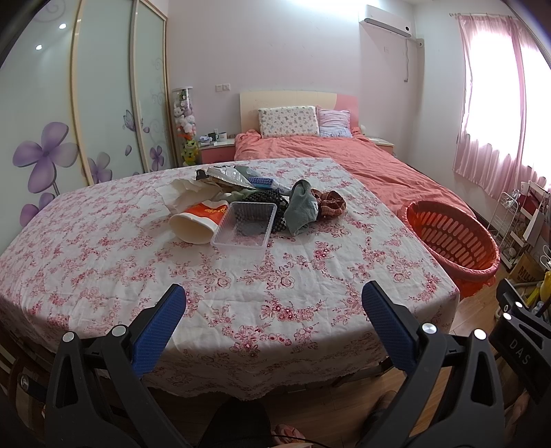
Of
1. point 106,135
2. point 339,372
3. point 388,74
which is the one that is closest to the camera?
point 339,372

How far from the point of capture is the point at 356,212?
37.7cm

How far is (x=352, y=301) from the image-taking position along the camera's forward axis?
220 millimetres

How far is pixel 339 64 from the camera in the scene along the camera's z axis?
204.3 cm

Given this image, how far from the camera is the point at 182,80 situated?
1.93m

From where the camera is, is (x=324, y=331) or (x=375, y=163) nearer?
(x=324, y=331)

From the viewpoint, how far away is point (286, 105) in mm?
2211

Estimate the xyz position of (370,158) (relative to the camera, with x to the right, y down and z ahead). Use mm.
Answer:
(809, -563, 1616)

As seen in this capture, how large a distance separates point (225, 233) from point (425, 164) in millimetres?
3291

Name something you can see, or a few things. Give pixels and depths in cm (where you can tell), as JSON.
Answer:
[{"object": "orange basket", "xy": [450, 238], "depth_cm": 43.9}, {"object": "brown checked cloth", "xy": [330, 203], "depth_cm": 34.7}, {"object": "grey sock", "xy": [302, 207], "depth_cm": 32.2}, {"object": "clear plastic tray", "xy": [245, 226]}, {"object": "floral cloth", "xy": [103, 248], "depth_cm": 29.2}]

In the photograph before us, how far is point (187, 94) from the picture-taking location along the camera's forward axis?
191.6cm

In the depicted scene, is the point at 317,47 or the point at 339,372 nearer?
the point at 339,372

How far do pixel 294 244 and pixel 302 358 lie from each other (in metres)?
0.16

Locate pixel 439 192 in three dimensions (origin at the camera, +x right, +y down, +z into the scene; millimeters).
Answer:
(1037, -204, 1034)

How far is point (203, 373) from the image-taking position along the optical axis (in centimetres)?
18.9

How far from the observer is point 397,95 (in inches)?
90.28

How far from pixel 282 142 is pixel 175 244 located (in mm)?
1898

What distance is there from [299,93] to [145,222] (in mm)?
2446
